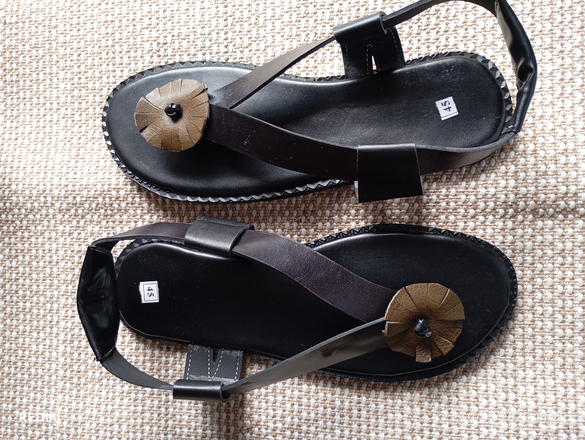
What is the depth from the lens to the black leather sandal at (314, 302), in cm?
33.1
